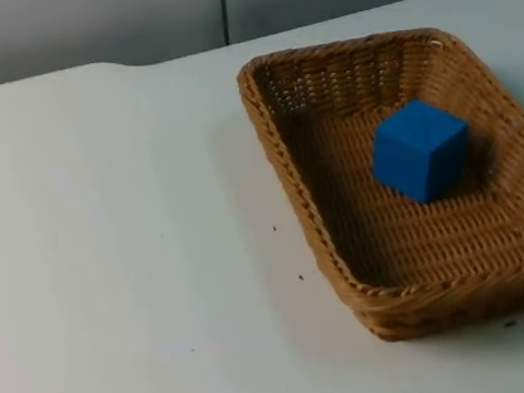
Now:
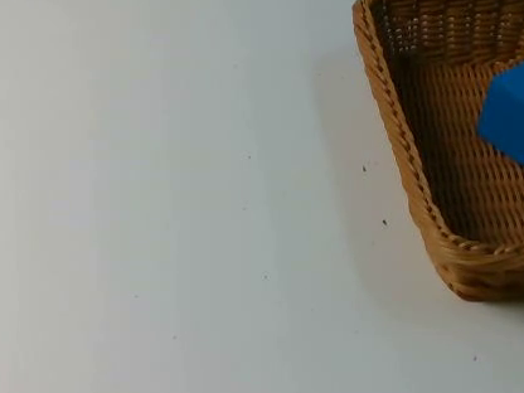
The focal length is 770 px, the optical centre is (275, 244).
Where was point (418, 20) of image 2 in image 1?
[302, 80]
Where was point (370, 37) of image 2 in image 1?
[257, 104]
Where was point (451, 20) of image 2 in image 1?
[333, 75]
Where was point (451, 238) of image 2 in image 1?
[359, 287]
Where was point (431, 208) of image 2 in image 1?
[336, 260]
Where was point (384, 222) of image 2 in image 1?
[300, 277]
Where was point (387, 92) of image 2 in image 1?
[280, 154]
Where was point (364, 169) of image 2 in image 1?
[273, 229]
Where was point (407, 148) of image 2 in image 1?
[306, 205]
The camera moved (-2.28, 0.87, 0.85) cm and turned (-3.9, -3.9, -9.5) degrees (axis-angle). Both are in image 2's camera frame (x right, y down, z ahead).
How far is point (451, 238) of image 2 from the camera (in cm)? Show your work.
Match in image 1: (359, 287)
Lens distortion: small
Corrected for the turn = (359, 287) rotated by (3.9, 3.9, 9.5) degrees = (408, 253)
Disparity in x = 408 - 451 = -43 px
Pixels from centre = 408 - 275 = 133 px
Depth = (focal length · move right - pixels from centre · move ahead) / disparity = (770 · (-2.28) - 133 · 0.85) / (-43) = (-1755.6 - 113.05) / (-43) = -1868.65 / (-43) = 43.5 cm
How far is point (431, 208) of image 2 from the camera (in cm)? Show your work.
Match in image 1: (336, 260)
Lens distortion: small
Corrected for the turn = (336, 260) rotated by (3.9, 3.9, 9.5) degrees = (390, 222)
Disparity in x = 390 - 431 = -41 px
Pixels from centre = 390 - 275 = 115 px
Depth = (focal length · move right - pixels from centre · move ahead) / disparity = (770 · (-2.28) - 115 · 0.85) / (-41) = (-1755.6 - 97.75) / (-41) = -1853.35 / (-41) = 45.2 cm
